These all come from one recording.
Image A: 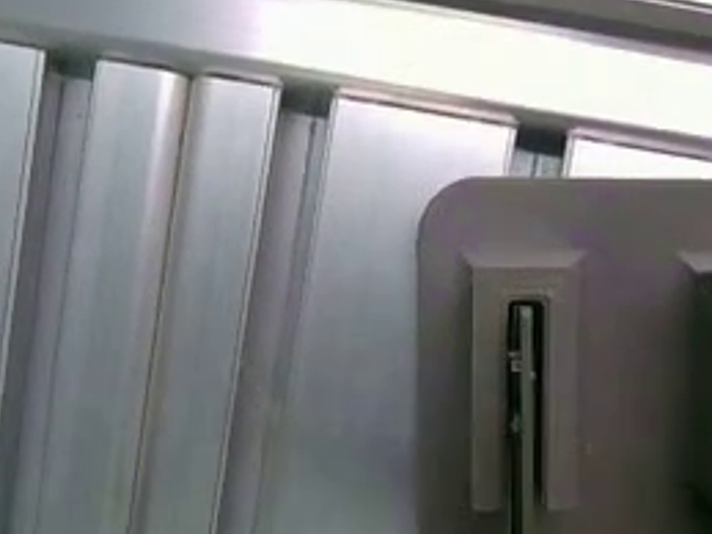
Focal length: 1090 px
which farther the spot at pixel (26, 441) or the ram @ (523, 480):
spot at pixel (26, 441)
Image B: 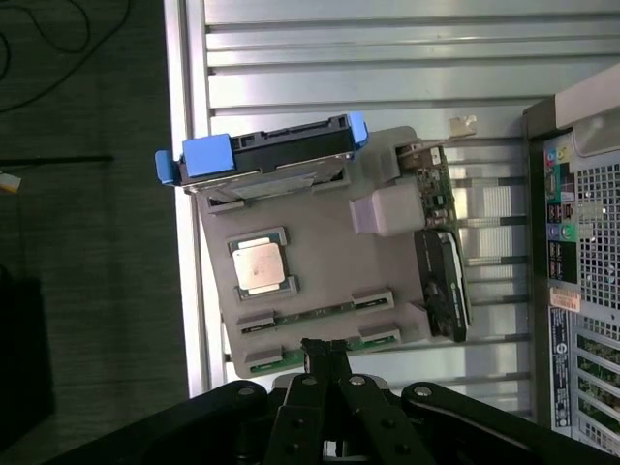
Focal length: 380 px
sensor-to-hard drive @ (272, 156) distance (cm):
21.5
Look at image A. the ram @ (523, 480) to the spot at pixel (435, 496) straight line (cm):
2.8
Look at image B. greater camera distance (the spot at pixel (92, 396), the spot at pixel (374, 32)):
spot at pixel (92, 396)
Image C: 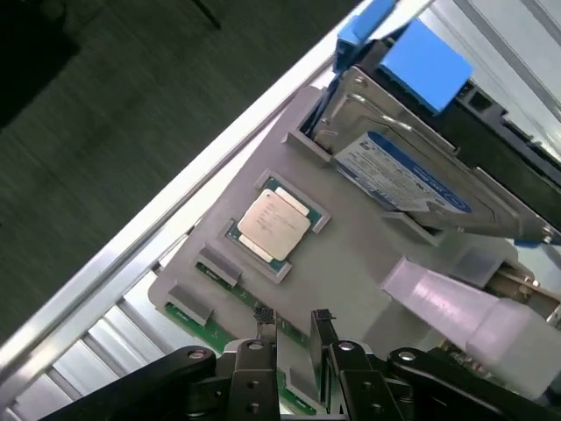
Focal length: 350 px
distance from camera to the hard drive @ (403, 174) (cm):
16.9
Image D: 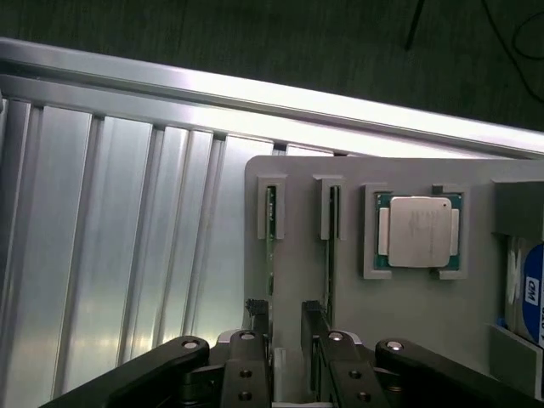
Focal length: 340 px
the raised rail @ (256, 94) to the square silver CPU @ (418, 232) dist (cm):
13.3
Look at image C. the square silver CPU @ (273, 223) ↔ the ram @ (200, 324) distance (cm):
8.9
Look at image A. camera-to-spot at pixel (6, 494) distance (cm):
19.1
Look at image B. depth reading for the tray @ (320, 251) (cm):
36.4
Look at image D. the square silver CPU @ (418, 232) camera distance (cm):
20.0
